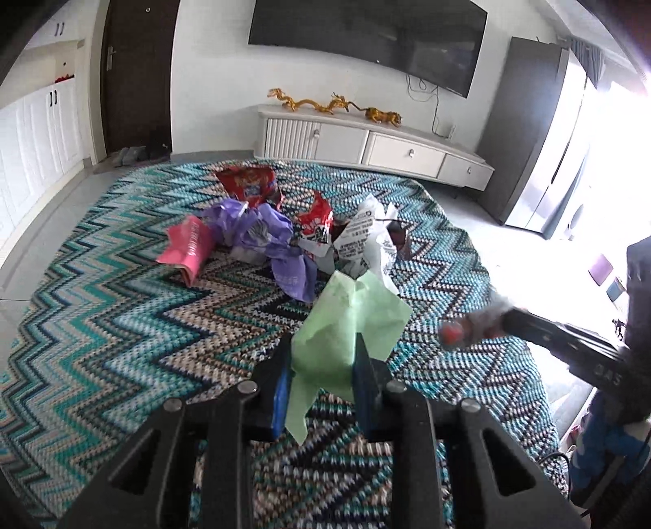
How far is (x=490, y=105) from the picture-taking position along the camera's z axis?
4.648 feet

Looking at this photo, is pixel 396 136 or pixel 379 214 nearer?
pixel 379 214

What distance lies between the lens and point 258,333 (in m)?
0.18

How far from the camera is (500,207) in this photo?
5.322 feet

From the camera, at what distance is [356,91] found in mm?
1300

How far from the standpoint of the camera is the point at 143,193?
0.29 m

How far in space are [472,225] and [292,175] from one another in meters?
1.58

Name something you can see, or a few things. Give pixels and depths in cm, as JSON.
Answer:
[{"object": "zigzag-patterned worktop", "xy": [121, 325], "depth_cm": 15.7}, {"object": "green paper", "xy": [346, 325], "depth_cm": 10.1}]

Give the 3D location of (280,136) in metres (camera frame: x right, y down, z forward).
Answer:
(-0.225, -0.745, 1.196)

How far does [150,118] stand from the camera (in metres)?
1.45

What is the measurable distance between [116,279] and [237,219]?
144mm

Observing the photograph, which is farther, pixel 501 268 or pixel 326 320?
pixel 501 268

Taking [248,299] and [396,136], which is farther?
[396,136]

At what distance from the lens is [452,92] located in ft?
4.42

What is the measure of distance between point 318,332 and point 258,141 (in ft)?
4.63

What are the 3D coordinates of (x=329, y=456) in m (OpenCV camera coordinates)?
(0.005, 0.115, 0.127)

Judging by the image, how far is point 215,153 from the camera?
55.90 inches

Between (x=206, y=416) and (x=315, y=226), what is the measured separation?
198mm
